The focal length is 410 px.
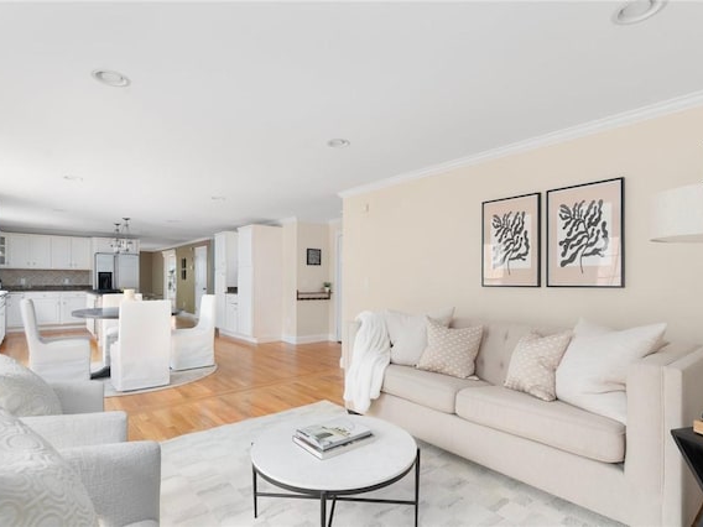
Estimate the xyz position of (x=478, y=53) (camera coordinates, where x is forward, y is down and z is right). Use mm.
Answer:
(2071, -1054, 636)

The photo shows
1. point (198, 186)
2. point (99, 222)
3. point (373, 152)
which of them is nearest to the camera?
point (373, 152)

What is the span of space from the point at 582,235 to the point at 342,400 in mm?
2552

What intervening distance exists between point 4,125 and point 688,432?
4.42 m

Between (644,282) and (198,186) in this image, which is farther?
(198,186)

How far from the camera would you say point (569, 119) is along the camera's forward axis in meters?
2.92

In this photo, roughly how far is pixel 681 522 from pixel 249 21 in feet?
9.46

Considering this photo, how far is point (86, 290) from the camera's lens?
32.0 feet

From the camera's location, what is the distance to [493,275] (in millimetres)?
3626

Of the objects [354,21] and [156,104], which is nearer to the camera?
[354,21]

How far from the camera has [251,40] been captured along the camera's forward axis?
75.6 inches

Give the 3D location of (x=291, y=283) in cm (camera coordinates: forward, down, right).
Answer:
(753, 38, -111)

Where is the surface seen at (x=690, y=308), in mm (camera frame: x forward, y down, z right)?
(2586, 279, 2092)

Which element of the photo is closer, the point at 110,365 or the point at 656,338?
the point at 656,338

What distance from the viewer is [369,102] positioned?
2623 millimetres

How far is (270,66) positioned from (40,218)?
7370mm

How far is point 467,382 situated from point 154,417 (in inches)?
104

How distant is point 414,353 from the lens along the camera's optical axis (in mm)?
3242

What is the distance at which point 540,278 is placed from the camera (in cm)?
330

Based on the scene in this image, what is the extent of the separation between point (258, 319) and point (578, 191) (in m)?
5.75

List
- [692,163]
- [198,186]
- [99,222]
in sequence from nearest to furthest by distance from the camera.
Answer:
[692,163], [198,186], [99,222]

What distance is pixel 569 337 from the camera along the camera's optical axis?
8.39 feet

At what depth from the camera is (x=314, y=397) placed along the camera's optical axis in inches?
162
